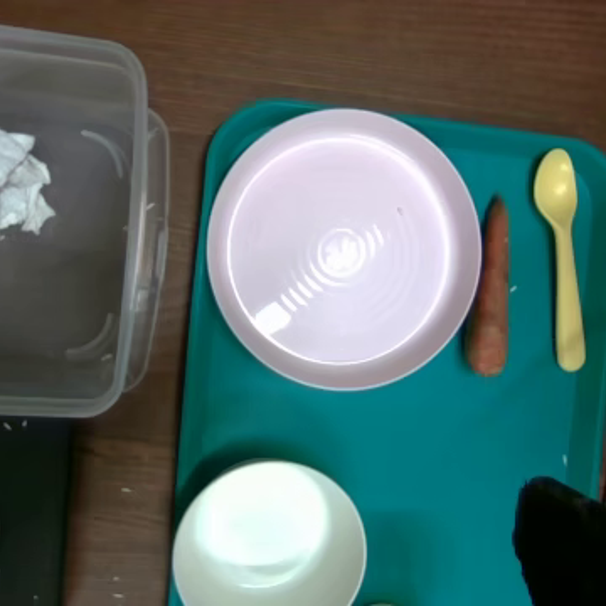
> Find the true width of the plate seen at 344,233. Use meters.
Approximately 0.188 meters.
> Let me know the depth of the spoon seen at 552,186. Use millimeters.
I'd estimate 387 millimeters.
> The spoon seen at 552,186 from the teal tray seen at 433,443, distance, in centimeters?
approx 20.2 centimeters
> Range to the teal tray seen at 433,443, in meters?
Around 0.392 meters.
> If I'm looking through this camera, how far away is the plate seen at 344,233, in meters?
Close to 0.381 meters.
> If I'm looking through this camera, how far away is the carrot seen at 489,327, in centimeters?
37.2 centimeters, roughly.
